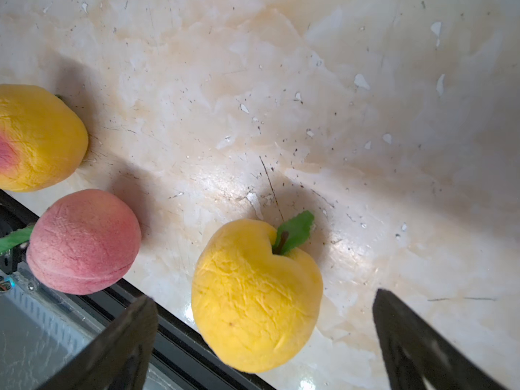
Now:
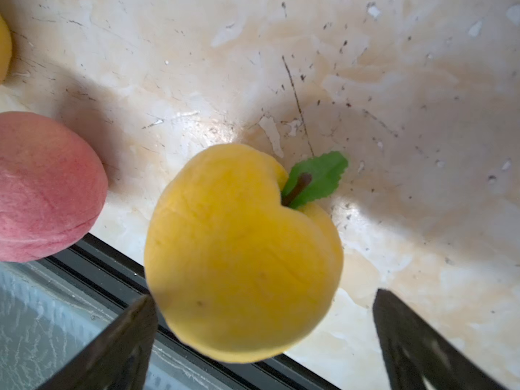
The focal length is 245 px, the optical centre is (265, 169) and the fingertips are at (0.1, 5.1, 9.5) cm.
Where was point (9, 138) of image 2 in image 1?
[87, 209]
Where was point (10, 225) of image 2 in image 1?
[82, 266]
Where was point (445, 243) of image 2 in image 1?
[378, 283]
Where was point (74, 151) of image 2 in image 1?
[123, 215]
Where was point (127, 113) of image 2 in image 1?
[159, 188]
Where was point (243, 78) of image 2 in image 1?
[236, 168]
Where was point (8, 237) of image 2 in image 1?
[79, 275]
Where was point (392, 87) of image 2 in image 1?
[326, 176]
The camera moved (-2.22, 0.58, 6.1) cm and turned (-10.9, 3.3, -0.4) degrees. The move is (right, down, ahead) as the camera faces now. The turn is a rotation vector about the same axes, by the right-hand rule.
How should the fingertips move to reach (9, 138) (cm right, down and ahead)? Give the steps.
Match in image 1: (87, 209)
Lens distortion: small
With the camera's turn undone = (87, 209) rotated by (10.9, -3.3, 0.4) degrees = (67, 161)
Disparity in x = 67 - 9 = 58 px
Pixels from centre = 67 - 265 = -198 px
Depth = (focal length * move right - pixels from centre * move ahead) / disparity = (245 * (-2.22) - (-198) * 6.1) / 58 = (-543.9 - (-1207.8)) / 58 = 663.9 / 58 = 11.4 cm
Right of the camera: about -11.9 cm
Down from the camera: about -1.3 cm
Offset = (right, down, depth) - fingertips = (-11.9, -1.3, 11.4) - (0.1, 5.1, 9.5) = (-12.0, -6.4, 1.9) cm
Would closing now pinch that exact spot? no
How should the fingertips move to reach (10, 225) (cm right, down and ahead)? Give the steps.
Match in image 1: (82, 266)
Lens distortion: small
With the camera's turn undone = (82, 266) rotated by (10.9, -3.3, 0.4) degrees = (70, 217)
Disparity in x = 70 - 10 = 60 px
Pixels from centre = 70 - 265 = -195 px
Depth = (focal length * move right - pixels from centre * move ahead) / disparity = (245 * (-2.22) - (-195) * 6.1) / 60 = (-543.9 - (-1189.5)) / 60 = 645.6 / 60 = 10.8 cm
Right of the camera: about -11.2 cm
Down from the camera: about 2.3 cm
Offset = (right, down, depth) - fingertips = (-11.2, 2.3, 10.8) - (0.1, 5.1, 9.5) = (-11.3, -2.8, 1.3) cm
Would closing now pinch that exact spot? no
